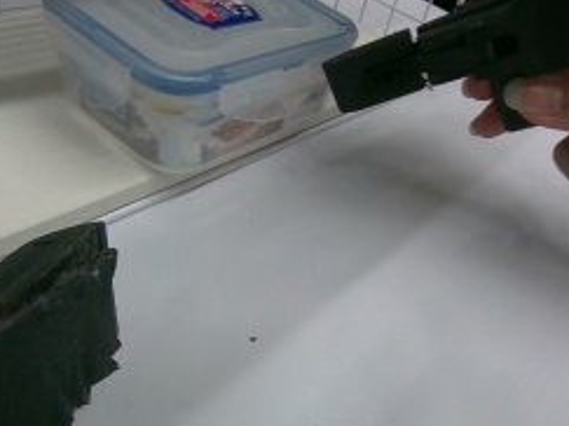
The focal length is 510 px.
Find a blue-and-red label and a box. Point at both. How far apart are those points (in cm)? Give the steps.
Blue-and-red label: pixel (207, 5), depth ≈ 22.1 cm
Box: pixel (195, 45), depth ≈ 19.4 cm
Gap across the image ≈ 2.7 cm
Depth gap = 22.1 - 19.4 = 2.7 cm
Straight-line distance = √(gap across the image² + depth gap²) = √(2.7² + 2.7²) = 3.8 cm
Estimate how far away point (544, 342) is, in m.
0.218
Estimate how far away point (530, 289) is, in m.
0.241
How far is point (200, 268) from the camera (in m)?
0.202
